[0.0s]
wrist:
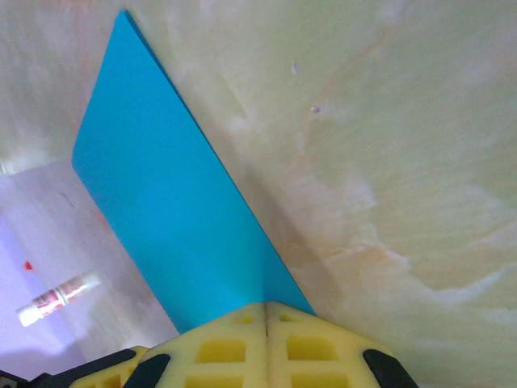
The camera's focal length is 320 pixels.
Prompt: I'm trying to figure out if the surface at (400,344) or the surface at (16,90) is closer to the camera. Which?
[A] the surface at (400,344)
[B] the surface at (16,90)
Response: A

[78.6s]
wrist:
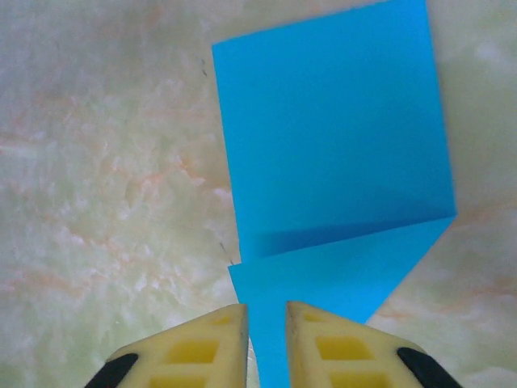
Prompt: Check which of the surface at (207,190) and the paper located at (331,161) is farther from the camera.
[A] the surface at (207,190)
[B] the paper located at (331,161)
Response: A

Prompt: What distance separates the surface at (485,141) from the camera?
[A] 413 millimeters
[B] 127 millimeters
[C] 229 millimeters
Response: B

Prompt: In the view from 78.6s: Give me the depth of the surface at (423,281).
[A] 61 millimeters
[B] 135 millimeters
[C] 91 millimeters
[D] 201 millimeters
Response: B

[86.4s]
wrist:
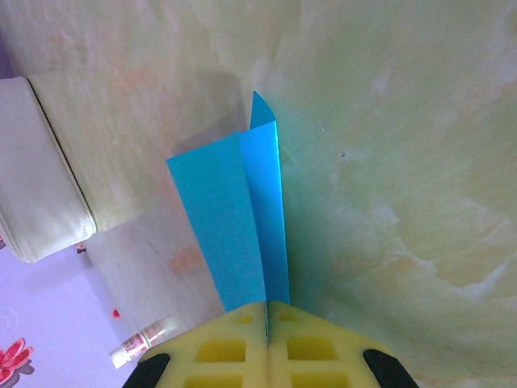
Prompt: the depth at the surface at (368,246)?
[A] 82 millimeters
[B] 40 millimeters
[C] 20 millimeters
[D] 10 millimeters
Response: A

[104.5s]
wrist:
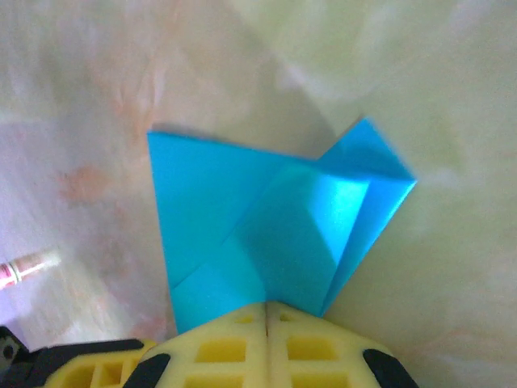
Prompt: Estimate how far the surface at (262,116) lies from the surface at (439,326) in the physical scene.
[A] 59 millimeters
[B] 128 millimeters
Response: A

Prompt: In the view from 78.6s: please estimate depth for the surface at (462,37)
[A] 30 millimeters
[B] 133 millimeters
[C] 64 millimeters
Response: B

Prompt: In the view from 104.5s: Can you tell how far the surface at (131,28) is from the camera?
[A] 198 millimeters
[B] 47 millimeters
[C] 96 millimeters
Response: C

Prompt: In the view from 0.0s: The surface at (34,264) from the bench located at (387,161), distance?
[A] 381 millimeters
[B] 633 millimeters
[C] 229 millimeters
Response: B

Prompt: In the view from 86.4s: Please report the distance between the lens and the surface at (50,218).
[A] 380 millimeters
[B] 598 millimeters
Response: A

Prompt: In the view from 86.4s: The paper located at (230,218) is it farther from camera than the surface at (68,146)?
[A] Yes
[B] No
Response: B

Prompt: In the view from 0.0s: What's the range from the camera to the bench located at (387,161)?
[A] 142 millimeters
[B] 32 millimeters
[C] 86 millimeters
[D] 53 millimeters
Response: D

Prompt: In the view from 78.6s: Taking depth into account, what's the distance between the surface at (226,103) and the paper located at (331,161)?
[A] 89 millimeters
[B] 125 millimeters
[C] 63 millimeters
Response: C

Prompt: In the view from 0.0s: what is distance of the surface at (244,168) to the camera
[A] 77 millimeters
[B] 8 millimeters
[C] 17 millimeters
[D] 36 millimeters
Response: A

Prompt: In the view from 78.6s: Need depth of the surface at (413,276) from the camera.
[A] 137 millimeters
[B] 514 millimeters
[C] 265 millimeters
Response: A

